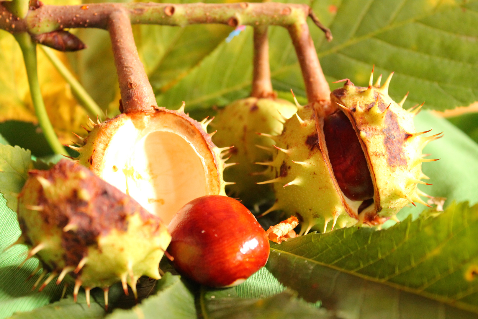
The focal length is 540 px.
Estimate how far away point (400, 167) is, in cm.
17.1
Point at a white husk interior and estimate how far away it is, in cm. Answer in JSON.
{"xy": [155, 168], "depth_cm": 18.9}
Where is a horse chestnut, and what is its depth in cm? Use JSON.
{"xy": [217, 241], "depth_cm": 14.8}
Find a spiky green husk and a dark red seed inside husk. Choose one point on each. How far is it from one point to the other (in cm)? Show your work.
Spiky green husk: at (380, 152), depth ≈ 16.9 cm
Dark red seed inside husk: at (347, 157), depth ≈ 17.5 cm
Gap in the image plane ≈ 0.9 cm
Depth gap = 17.5 - 16.9 = 0.6 cm
Straight-line distance = √(gap in the image plane² + depth gap²) = √(0.9² + 0.6²) = 1.1 cm
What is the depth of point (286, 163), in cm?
18.2
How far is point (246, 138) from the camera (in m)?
0.211
